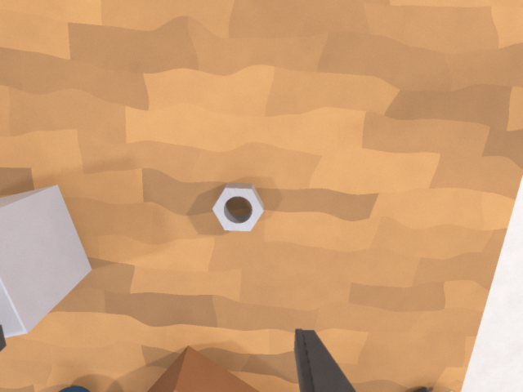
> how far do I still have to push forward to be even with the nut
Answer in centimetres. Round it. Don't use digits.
Fifteen centimetres.
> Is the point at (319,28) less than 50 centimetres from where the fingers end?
Yep.
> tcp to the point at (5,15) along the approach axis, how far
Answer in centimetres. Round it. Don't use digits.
Sixteen centimetres.
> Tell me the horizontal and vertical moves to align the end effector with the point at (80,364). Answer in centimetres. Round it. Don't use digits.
Twelve centimetres to the left; sixteen centimetres down.
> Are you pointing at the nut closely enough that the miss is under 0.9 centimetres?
Nope.
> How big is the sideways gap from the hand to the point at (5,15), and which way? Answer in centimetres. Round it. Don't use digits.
Thirteen centimetres to the left.
